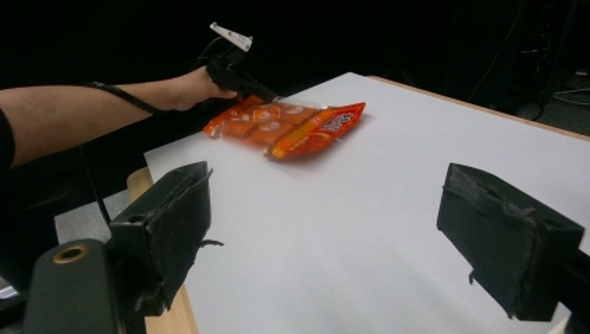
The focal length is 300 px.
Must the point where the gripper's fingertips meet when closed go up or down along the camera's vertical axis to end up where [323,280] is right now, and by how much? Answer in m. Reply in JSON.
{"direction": "down", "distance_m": 0.103}

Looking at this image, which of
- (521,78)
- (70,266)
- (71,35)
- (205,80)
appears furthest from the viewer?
(521,78)

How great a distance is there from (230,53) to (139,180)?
0.277 m

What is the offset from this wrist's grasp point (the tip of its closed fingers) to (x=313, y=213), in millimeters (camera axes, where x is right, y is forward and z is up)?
(15, 253, -50)

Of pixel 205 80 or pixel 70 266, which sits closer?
pixel 70 266

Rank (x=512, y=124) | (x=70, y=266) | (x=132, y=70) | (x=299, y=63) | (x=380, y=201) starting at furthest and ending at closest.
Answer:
(x=299, y=63)
(x=132, y=70)
(x=512, y=124)
(x=380, y=201)
(x=70, y=266)

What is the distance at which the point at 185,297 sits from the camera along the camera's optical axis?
302 millimetres

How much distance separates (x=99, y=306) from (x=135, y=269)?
18 millimetres

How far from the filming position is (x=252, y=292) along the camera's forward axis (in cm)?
29.3

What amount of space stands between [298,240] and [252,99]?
0.387 m

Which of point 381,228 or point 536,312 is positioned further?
point 381,228

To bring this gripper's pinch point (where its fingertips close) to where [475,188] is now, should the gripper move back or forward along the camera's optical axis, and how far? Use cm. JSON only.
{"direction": "back", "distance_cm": 3.1}

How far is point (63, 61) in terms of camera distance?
0.983 m

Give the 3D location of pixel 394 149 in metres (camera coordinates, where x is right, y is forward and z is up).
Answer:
(0.146, 0.441, 0.025)

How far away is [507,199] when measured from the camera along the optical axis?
2.83 inches

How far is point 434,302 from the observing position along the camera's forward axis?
25.2 cm

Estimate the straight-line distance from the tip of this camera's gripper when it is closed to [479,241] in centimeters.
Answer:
5.3

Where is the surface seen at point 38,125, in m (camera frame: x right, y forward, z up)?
(-0.350, 0.410, 0.055)

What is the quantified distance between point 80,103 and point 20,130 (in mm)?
79

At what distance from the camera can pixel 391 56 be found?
5.066 feet

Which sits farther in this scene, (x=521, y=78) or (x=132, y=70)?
(x=521, y=78)

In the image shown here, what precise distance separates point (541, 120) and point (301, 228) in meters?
1.703

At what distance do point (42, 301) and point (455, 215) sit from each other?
0.098 metres

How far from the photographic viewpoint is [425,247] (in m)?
0.298

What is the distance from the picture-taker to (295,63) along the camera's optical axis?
1.403 m

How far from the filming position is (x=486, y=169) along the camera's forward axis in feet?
1.220

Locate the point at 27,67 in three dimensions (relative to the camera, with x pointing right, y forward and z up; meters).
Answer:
(-0.842, 0.948, 0.312)
